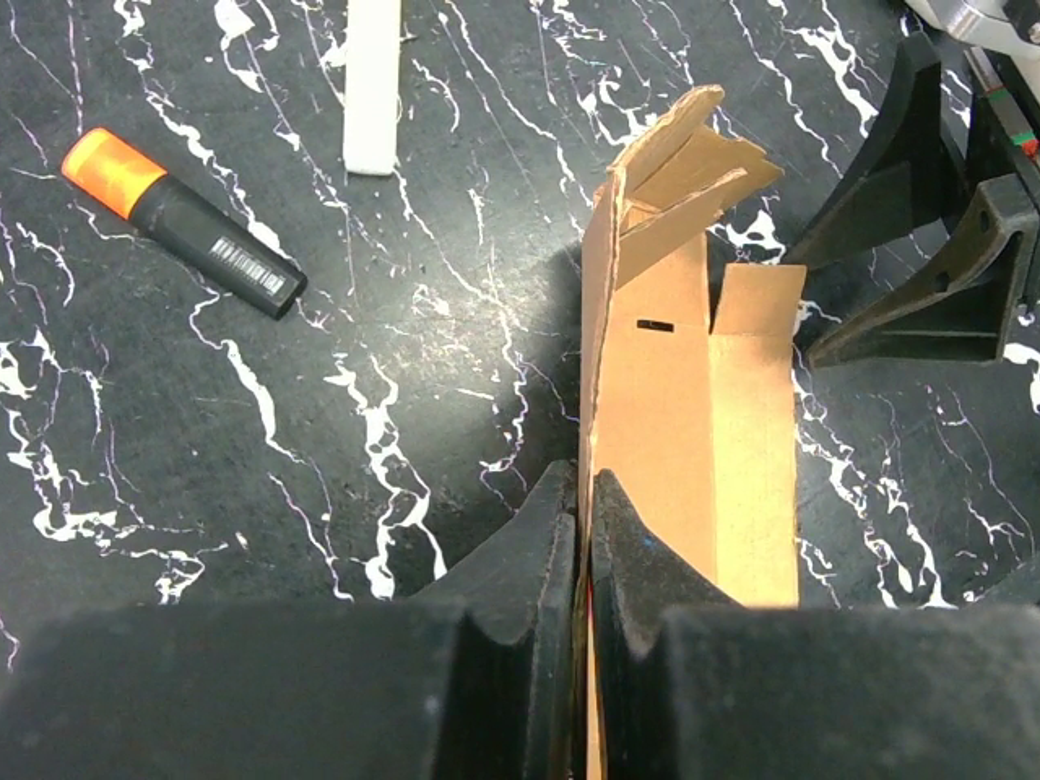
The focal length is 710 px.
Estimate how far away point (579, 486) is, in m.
0.13
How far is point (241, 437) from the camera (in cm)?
31.7
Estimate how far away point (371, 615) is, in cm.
3.3
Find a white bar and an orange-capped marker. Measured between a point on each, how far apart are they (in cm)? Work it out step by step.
White bar: pixel (374, 72), depth: about 32.7 cm
Orange-capped marker: pixel (106, 166), depth: about 29.6 cm
Difference in the image plane: about 11.8 cm
Depth difference = 32.7 - 29.6 = 3.1 cm
Distance = sqrt(difference in the image plane^2 + depth difference^2) = sqrt(11.8^2 + 3.1^2) = 12.2 cm
